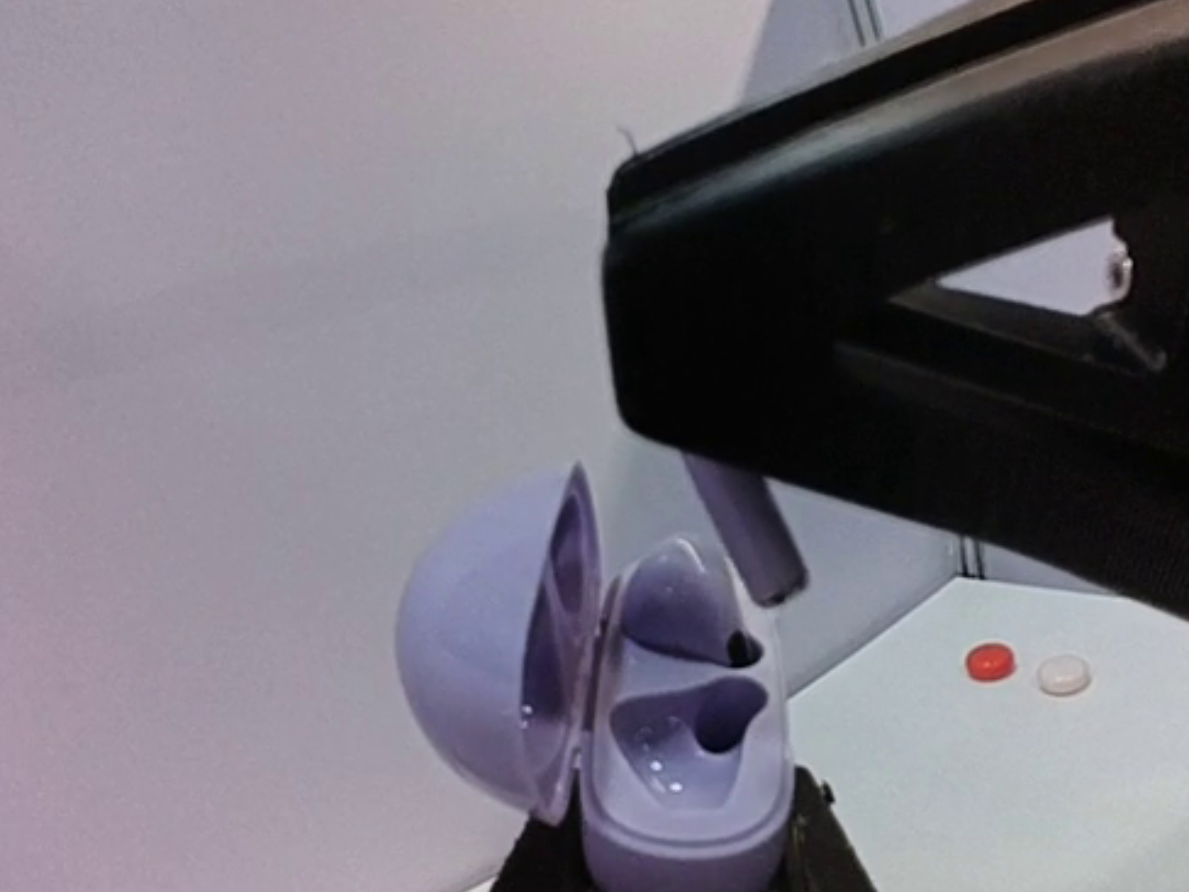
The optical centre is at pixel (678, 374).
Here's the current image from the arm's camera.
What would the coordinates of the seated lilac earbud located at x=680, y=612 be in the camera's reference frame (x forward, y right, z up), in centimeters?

8.9, 0.0, -2.6

